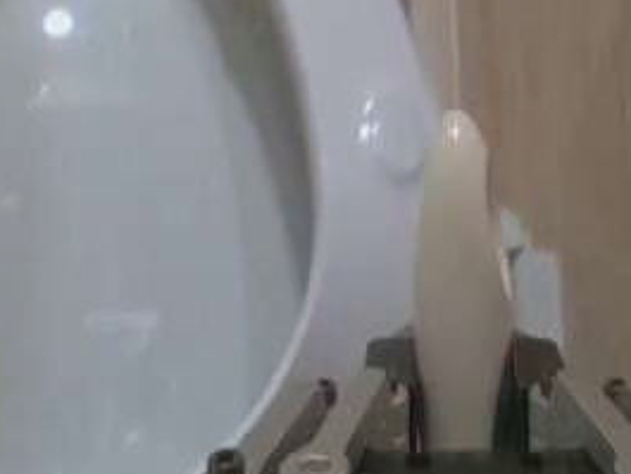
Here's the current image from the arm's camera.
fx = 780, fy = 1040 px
### What is the distance between the camera and the point at (341, 291)?
0.375 metres

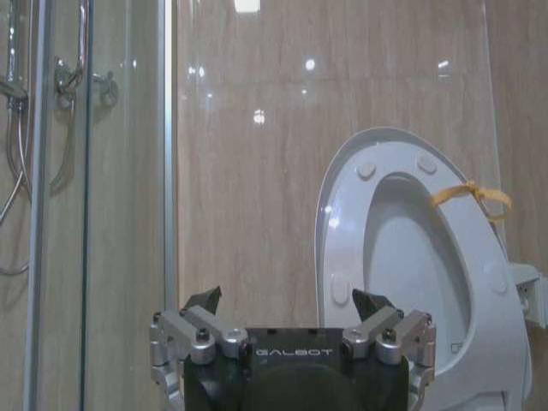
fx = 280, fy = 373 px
### What is the distance between the camera and the point at (87, 207)?
0.511 metres

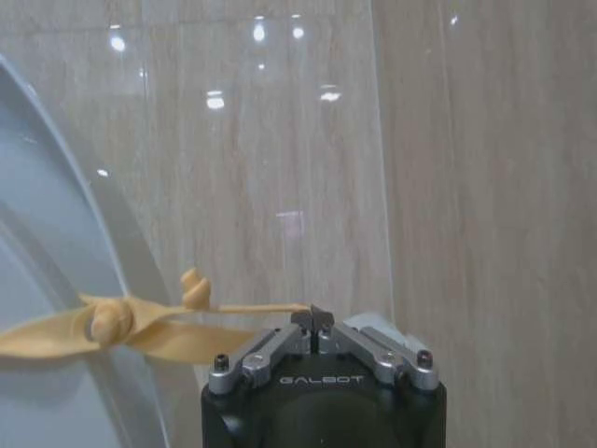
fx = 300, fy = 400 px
### What is the distance between the camera and the point at (463, 356)?
0.435 metres

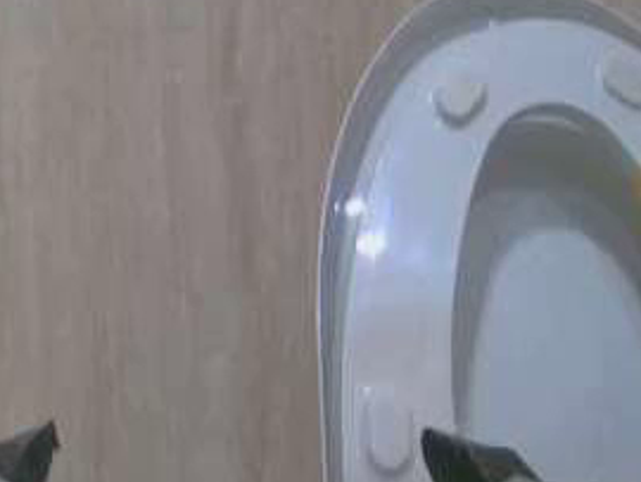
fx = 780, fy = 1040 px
### What is the distance between the camera and the point at (364, 433)?
0.516 metres

